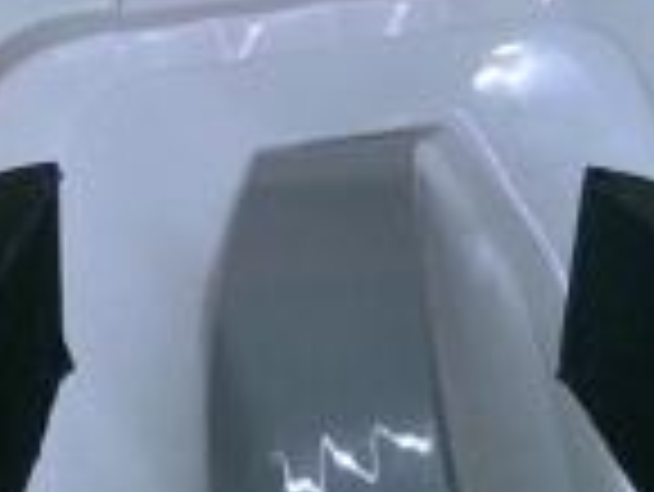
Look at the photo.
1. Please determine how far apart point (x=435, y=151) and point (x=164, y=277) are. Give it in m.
0.052 m
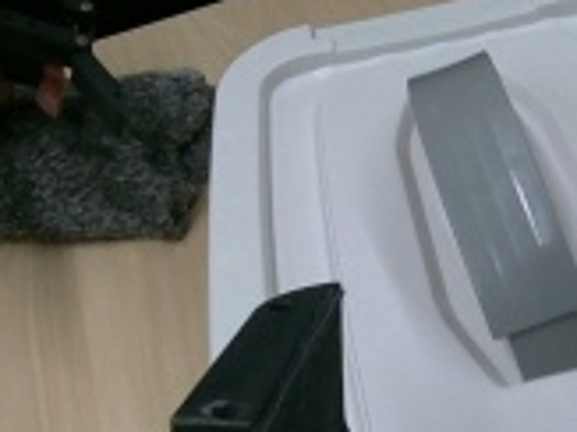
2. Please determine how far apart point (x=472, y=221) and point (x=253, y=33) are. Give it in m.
0.422 m
